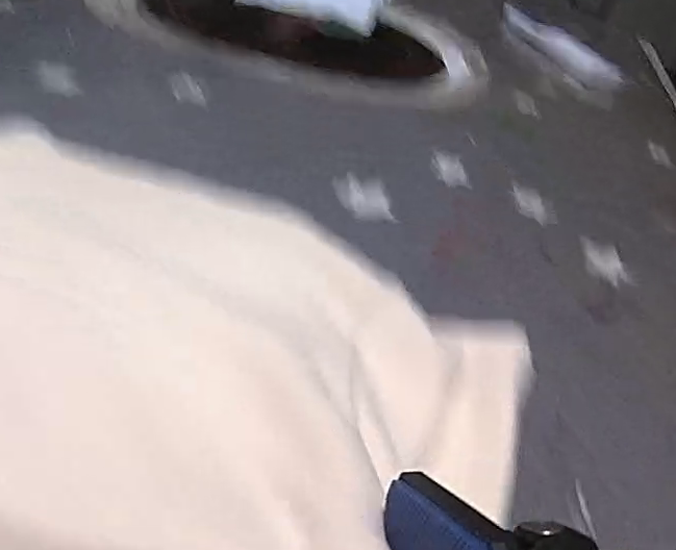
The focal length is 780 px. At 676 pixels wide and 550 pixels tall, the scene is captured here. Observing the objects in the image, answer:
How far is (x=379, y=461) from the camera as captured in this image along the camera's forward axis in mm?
191

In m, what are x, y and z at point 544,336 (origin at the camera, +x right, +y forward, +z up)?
(0.083, 0.300, -0.024)

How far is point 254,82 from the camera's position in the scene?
0.44 m

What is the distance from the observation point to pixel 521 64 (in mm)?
657

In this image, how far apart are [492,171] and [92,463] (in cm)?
31.7

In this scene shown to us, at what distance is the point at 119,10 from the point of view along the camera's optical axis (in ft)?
1.64

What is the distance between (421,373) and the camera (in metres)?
0.22

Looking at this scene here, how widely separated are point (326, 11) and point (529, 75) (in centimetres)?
17.9

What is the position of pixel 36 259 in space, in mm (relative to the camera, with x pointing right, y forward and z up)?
(-87, 212, 5)

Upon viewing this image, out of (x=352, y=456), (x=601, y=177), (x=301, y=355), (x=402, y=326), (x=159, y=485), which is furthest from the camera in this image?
(x=601, y=177)

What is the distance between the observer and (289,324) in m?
0.22

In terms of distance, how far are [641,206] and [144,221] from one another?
332 mm

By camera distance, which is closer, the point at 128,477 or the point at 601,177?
the point at 128,477

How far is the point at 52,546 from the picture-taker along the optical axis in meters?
0.14

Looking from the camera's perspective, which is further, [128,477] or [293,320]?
[293,320]

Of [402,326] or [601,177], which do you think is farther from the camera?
[601,177]

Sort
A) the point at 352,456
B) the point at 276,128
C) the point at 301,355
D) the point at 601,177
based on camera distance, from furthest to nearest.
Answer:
1. the point at 601,177
2. the point at 276,128
3. the point at 301,355
4. the point at 352,456

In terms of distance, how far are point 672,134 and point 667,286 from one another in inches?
12.22

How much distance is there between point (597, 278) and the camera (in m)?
0.36

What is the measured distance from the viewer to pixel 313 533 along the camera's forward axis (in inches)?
6.07

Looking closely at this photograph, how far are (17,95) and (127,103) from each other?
0.06 meters

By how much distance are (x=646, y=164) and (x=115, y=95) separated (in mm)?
374

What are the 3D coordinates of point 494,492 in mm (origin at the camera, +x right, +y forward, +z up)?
(45, 206, -59)
